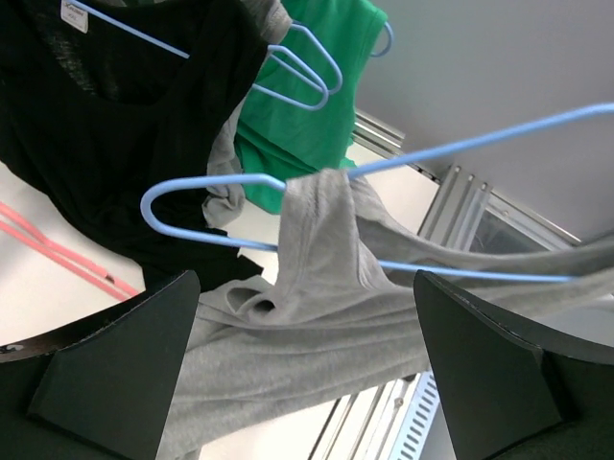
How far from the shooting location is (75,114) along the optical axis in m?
0.382

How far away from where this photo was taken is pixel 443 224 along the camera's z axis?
2.161ft

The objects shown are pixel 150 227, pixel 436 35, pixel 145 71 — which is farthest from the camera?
pixel 436 35

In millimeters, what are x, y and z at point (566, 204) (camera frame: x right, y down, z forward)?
(463, -56, 669)

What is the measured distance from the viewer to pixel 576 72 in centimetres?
49.6

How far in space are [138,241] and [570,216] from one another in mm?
733

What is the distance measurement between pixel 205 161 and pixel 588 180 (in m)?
0.606

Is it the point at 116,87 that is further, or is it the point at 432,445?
the point at 432,445

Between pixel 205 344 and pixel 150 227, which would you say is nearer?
pixel 205 344

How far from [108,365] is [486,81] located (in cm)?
62.6

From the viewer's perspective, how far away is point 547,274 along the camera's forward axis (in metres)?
0.253

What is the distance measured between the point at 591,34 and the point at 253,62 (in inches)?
17.41

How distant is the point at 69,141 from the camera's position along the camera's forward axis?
41.2 cm

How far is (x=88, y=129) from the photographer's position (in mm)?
397

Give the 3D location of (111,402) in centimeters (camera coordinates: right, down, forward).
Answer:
(-4.6, 3.9, 8.6)

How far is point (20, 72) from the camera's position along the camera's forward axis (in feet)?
1.140

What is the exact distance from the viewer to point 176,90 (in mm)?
324

